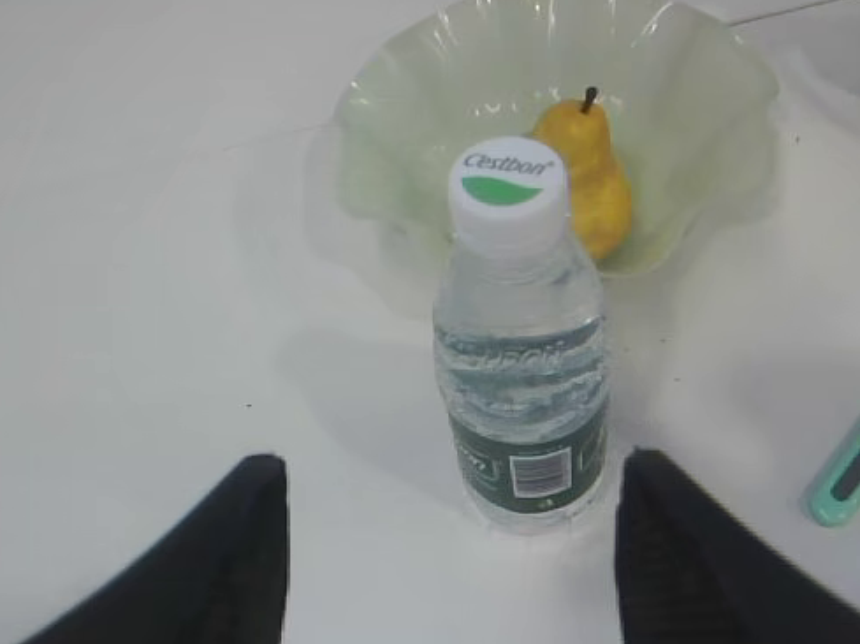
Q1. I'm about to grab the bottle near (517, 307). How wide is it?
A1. Approx. 0.053 metres

